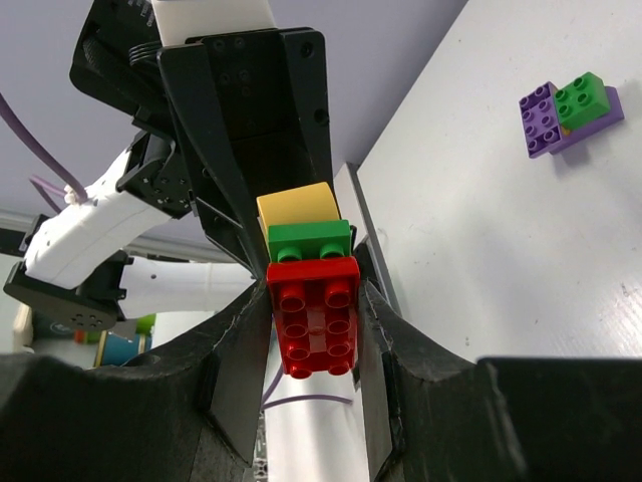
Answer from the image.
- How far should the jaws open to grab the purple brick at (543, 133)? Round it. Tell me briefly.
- Close to 3cm.
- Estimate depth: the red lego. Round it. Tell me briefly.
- 14cm.
